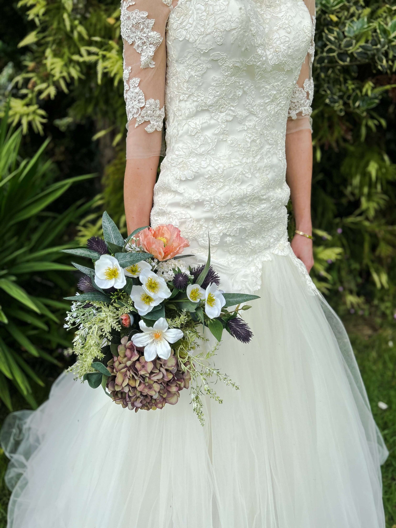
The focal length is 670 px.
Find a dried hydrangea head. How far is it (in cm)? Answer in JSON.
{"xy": [144, 379], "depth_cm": 128.0}
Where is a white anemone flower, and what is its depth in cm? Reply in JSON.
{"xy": [156, 339], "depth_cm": 128.4}
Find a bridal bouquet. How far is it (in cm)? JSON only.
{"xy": [149, 318], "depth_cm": 127.5}
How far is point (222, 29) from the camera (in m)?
1.355
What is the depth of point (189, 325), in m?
1.359
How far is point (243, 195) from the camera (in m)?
1.481
